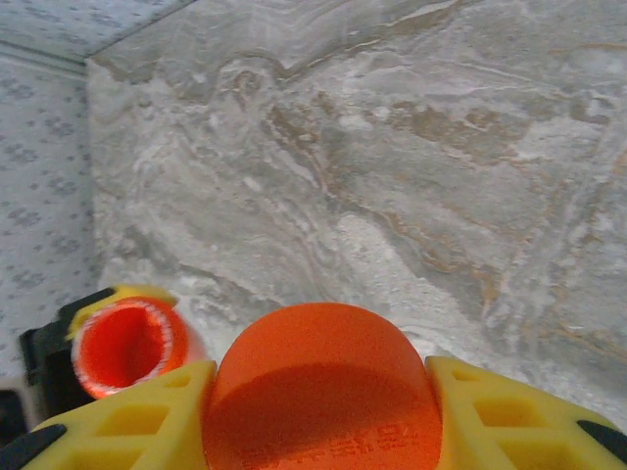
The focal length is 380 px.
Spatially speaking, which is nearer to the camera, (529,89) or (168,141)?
(529,89)

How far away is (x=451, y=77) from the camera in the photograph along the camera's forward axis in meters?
0.327

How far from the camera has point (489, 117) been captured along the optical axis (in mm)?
312

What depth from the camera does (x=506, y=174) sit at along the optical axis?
30.7 centimetres

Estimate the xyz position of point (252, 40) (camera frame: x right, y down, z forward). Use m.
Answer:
(-0.076, -0.237, 0.462)

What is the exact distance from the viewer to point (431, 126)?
1.116 feet

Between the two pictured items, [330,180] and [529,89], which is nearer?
[529,89]

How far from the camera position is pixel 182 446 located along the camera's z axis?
0.066 metres

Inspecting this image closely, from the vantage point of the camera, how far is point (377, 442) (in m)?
0.079

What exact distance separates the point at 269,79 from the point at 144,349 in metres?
0.349

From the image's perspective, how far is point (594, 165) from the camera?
27.2 centimetres

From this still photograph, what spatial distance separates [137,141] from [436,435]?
2.186 ft

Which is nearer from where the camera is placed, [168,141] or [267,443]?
[267,443]

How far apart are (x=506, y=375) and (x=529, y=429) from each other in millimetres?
297

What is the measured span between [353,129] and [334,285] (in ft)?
0.539

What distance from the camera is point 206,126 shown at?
522 mm

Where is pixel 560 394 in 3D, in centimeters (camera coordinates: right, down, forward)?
(19.1, 12.3, 29.4)
